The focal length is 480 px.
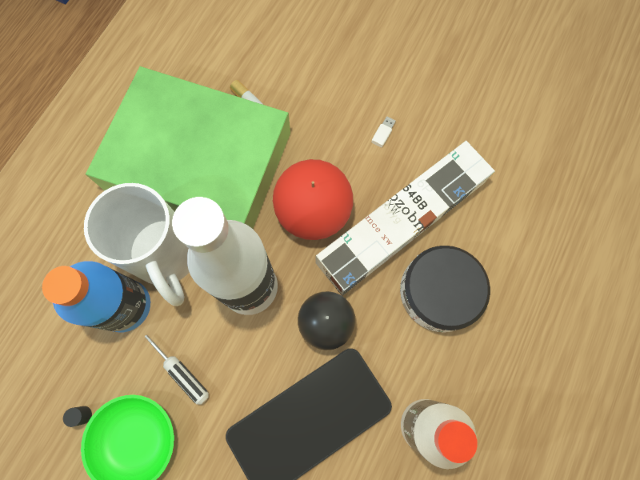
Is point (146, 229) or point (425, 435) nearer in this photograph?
point (425, 435)

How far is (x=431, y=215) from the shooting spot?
0.488 metres

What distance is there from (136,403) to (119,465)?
0.188 feet

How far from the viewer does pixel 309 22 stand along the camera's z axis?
0.590 metres

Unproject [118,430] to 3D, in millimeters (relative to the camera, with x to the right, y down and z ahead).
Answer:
(-194, 183, 463)

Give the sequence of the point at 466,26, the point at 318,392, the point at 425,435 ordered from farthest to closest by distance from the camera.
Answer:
the point at 466,26
the point at 318,392
the point at 425,435

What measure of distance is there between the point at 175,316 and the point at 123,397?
8.9 centimetres

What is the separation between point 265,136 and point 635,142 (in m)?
0.425

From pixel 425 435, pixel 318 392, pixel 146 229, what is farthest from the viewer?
pixel 146 229

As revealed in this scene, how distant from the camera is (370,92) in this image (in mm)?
566

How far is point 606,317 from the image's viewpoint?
50.1 centimetres

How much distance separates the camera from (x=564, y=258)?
51.7 centimetres

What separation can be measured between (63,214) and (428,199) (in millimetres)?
392

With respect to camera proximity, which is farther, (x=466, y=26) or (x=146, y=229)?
(x=466, y=26)

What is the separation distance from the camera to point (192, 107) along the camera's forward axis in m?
0.504

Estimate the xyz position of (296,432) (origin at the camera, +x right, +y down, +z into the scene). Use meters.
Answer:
(-0.023, 0.185, 0.460)

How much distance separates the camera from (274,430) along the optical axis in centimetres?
46.1

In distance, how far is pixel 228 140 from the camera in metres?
0.495

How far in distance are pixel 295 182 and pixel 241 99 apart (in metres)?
0.123

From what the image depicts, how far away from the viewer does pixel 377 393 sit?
0.471 metres

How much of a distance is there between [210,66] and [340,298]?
0.324m

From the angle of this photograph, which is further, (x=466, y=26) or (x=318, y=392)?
(x=466, y=26)

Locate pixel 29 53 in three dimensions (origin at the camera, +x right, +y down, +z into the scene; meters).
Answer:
(-0.821, -0.528, 1.354)
